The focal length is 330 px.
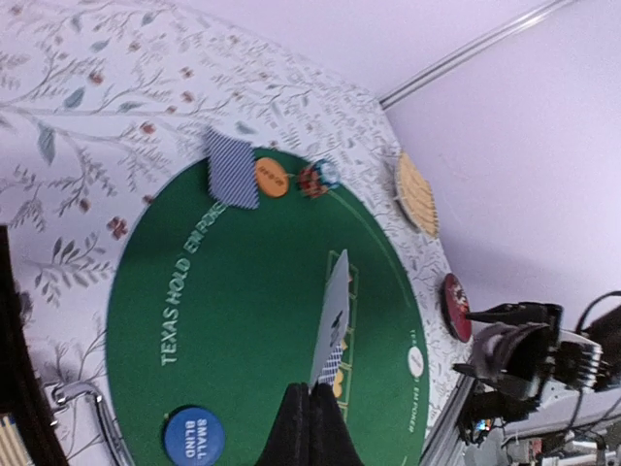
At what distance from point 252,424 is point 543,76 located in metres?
0.893

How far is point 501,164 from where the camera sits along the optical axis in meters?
0.706

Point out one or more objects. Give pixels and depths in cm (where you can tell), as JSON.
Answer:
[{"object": "small chip", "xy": [315, 178], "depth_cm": 38.5}, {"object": "single playing card", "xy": [333, 311]}, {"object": "orange button disc", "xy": [272, 178], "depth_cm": 37.1}]

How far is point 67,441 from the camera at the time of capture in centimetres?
13.6

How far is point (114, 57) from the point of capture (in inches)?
10.40

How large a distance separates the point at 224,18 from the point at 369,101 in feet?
1.451

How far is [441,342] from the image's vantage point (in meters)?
0.569

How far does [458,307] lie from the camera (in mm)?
689

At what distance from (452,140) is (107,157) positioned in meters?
0.785

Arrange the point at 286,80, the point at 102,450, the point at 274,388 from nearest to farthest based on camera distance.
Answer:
the point at 102,450 < the point at 274,388 < the point at 286,80

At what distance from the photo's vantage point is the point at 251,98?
0.409 m

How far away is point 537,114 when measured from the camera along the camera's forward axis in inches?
24.81

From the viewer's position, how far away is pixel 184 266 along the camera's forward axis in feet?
0.829

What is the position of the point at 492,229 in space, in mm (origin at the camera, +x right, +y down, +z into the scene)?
(458, 2, 735)

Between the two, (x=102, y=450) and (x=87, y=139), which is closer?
(x=102, y=450)

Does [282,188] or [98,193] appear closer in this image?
[98,193]

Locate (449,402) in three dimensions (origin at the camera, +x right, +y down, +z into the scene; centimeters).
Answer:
(26.2, 32.1, 51.7)

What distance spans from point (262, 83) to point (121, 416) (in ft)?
1.423
